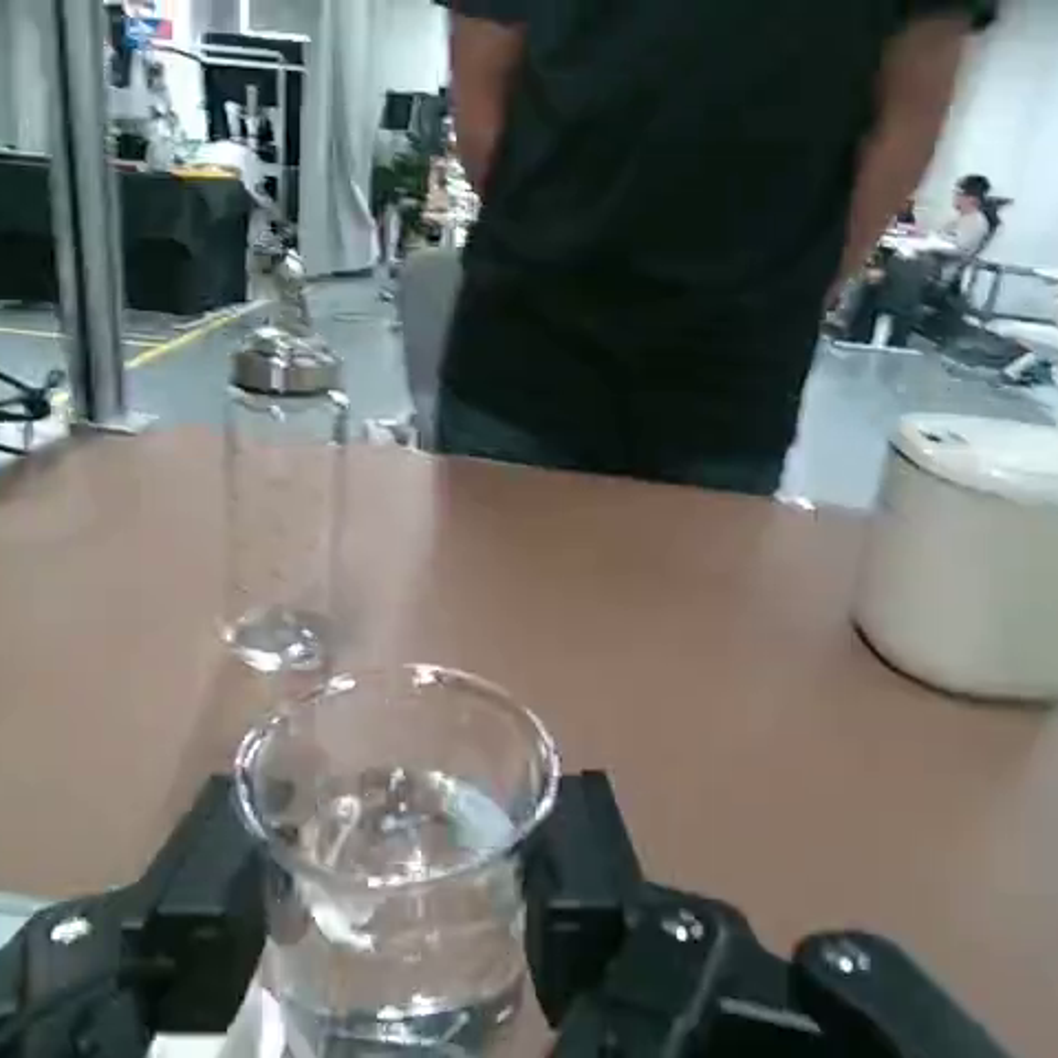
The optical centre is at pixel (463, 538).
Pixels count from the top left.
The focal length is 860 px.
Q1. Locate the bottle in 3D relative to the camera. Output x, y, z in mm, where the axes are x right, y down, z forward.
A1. (-83, -62, 404)

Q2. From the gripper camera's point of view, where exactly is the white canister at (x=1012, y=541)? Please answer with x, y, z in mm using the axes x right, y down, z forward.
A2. (290, 2, 446)

